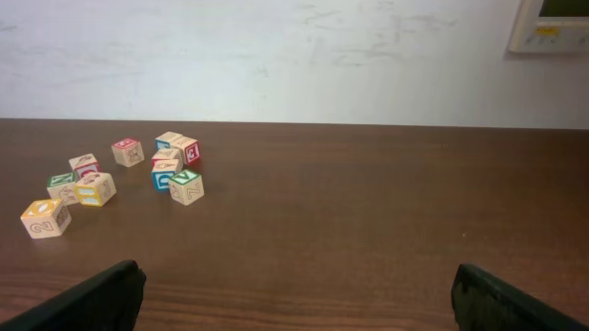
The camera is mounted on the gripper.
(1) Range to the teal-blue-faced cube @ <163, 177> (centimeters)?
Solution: Around 42.1 cm.
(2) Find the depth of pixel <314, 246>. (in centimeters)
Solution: About 34.3 cm.
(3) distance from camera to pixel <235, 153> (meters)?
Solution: I'd estimate 0.523 m.
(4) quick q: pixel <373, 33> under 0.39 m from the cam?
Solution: no
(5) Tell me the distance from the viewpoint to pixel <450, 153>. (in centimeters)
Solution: 52.5 cm from the camera.
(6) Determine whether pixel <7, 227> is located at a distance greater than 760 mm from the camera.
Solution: no
